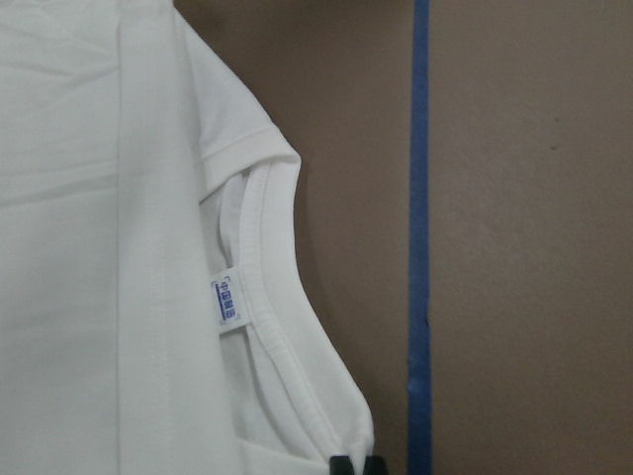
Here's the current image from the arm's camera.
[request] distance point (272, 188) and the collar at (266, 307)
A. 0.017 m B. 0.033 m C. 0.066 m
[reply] C
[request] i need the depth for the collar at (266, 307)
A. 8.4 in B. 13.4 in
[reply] A
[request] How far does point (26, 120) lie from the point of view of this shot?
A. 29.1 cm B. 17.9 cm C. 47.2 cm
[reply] A
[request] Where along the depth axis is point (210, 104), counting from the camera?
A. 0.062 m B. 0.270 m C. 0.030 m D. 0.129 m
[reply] B
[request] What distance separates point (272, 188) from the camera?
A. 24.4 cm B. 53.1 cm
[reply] A
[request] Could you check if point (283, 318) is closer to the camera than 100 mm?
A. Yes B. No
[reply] B
